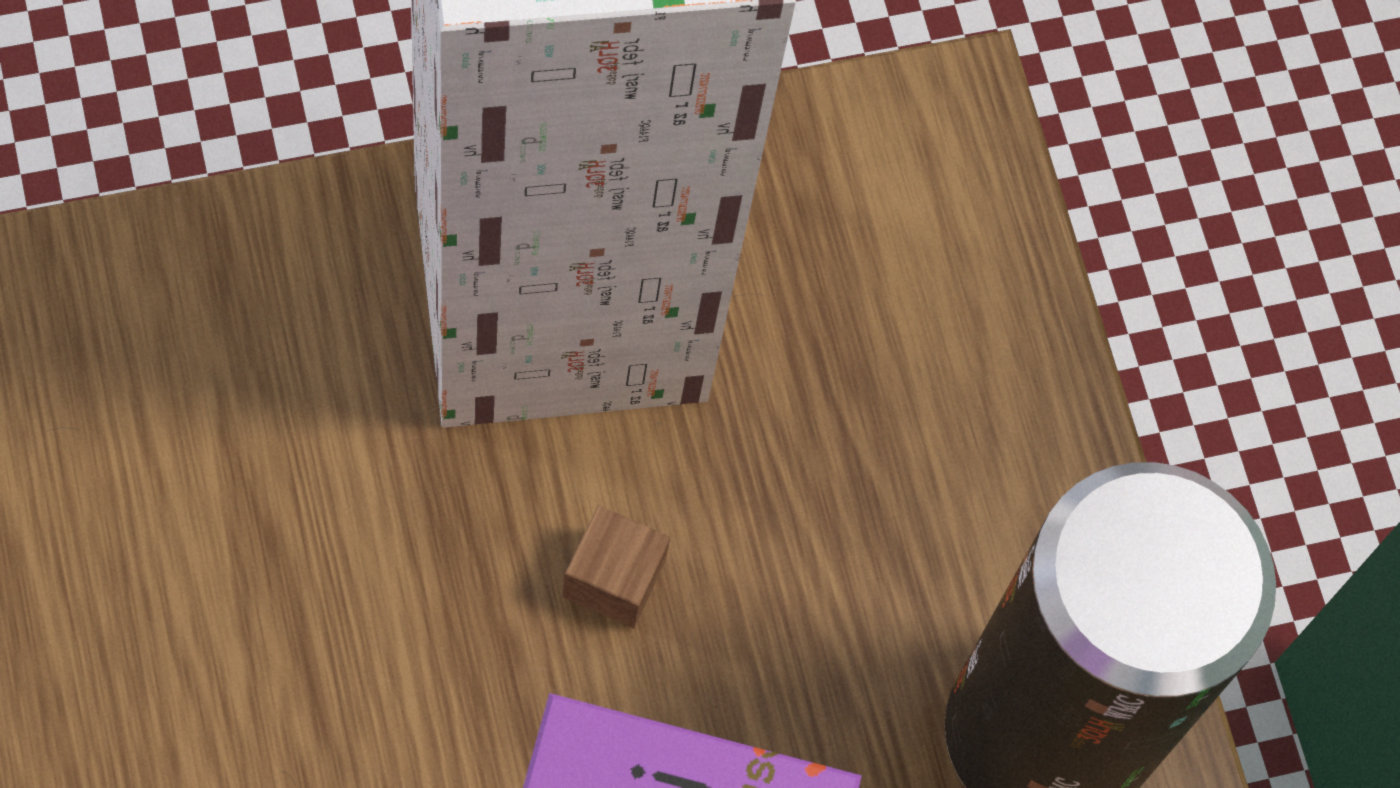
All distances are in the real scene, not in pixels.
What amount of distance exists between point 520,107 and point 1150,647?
0.17 metres

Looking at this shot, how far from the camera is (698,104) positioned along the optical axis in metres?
0.64

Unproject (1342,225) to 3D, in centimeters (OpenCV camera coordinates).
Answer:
(39.0, -10.2, 184.3)

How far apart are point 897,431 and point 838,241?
0.186 ft

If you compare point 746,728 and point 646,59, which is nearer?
point 646,59

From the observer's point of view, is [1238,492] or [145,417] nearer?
[145,417]

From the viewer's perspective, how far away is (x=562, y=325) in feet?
2.42

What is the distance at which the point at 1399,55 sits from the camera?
189.0 centimetres

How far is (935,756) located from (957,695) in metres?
0.03

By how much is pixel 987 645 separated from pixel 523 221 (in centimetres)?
14.8

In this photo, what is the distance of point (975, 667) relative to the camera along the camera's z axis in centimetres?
72.5

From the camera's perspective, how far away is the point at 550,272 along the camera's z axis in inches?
27.87

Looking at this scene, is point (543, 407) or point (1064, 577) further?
point (543, 407)

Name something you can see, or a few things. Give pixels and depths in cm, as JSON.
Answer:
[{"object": "can", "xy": [1112, 633], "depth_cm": 64.5}]

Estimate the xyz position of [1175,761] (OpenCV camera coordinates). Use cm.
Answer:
(12.1, 9.4, 77.6)

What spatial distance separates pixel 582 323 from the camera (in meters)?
0.74

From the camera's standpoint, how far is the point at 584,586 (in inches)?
30.04

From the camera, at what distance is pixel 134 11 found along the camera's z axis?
183.3cm
